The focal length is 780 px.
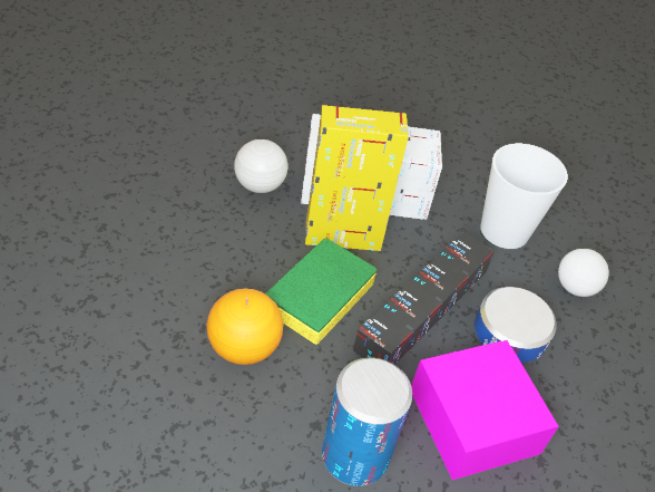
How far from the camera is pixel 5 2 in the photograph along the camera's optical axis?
1210 mm

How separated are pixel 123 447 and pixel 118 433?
16 mm

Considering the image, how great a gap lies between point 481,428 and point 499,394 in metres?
0.045

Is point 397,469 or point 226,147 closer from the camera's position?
point 397,469

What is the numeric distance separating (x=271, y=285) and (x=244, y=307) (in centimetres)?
11.9

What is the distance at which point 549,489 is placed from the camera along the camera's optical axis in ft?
2.483

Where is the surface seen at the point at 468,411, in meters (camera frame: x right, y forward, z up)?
(0.134, 0.740, -0.156)

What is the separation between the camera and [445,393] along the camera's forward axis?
751 millimetres

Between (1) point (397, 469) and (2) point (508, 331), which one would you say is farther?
(2) point (508, 331)

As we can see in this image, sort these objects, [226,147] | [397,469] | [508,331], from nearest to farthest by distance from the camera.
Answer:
1. [397,469]
2. [508,331]
3. [226,147]

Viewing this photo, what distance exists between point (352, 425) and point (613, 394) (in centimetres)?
33.9

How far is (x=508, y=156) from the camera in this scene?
0.951 metres

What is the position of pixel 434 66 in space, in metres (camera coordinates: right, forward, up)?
(0.170, 1.229, 0.283)

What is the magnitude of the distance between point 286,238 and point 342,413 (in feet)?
1.060

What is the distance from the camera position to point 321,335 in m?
0.834

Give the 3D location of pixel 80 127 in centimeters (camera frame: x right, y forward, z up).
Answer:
(-32.7, 103.3, 15.6)

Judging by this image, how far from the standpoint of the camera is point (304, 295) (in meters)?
0.849

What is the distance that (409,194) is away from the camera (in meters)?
0.961

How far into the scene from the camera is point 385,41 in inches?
49.64

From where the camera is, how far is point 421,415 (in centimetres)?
79.6

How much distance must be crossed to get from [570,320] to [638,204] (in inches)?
9.97

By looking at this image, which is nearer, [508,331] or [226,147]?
[508,331]

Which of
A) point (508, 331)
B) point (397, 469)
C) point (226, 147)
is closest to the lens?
point (397, 469)
